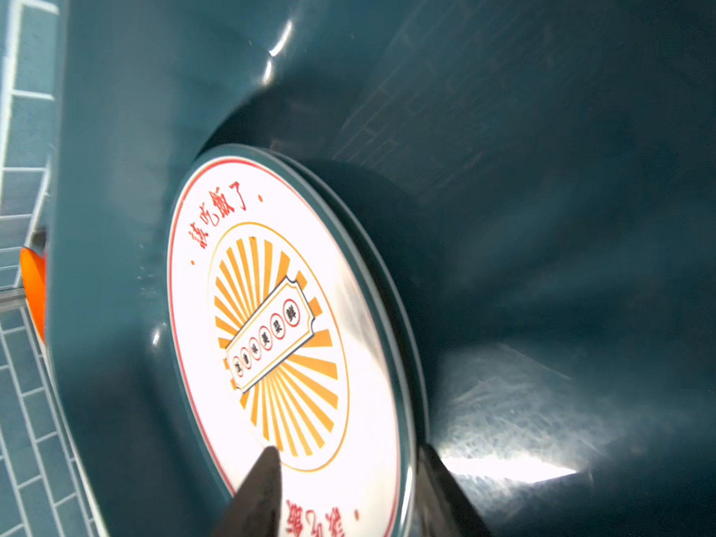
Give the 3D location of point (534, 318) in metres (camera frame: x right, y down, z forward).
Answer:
(0.053, 0.014, 0.103)

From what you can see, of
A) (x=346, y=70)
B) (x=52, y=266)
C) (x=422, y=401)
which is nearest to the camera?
(x=422, y=401)

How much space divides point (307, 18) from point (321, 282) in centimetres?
9.4

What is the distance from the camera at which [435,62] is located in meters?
0.104

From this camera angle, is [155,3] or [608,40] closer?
[608,40]

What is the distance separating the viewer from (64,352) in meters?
0.218

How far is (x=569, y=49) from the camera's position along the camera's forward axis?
8.6 centimetres

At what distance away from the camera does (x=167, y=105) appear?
0.447 ft

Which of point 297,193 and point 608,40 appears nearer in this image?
point 608,40

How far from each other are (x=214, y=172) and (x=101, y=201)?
5.9 cm

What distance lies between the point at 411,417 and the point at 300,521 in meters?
0.093

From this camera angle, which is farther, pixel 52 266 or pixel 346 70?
pixel 52 266

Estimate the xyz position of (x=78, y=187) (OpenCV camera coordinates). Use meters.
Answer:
(-0.127, -0.034, 0.145)

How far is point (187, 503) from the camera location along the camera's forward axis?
0.229m

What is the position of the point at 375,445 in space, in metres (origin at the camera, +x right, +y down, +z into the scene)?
(0.005, 0.056, 0.112)

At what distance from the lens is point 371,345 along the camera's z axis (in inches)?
4.19

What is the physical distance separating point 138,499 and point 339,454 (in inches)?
7.27

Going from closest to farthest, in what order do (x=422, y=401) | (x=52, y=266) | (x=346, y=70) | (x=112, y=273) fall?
1. (x=422, y=401)
2. (x=346, y=70)
3. (x=52, y=266)
4. (x=112, y=273)

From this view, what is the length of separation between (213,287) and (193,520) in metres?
0.164

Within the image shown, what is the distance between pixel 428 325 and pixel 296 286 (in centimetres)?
5.4

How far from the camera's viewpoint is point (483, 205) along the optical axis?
105 mm

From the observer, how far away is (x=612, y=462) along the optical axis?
9.7 cm

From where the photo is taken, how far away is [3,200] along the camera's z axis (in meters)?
0.388
